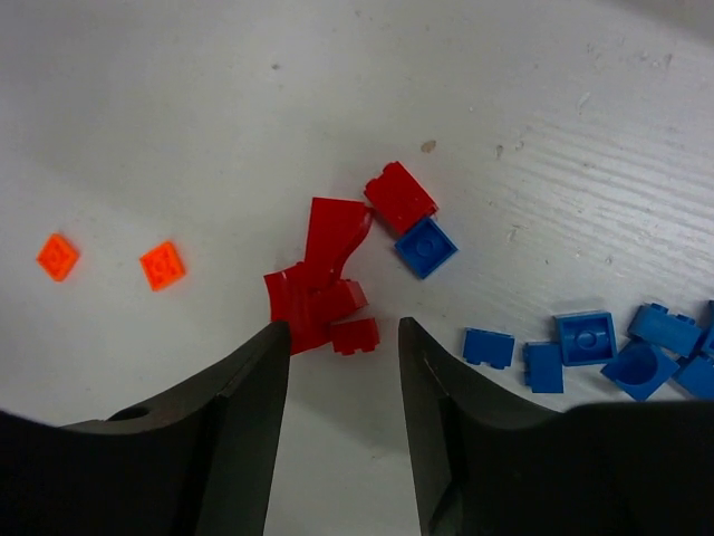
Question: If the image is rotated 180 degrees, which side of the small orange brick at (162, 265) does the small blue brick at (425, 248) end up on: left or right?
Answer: left

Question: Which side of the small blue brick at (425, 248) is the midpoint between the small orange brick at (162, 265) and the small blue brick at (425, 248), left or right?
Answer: left

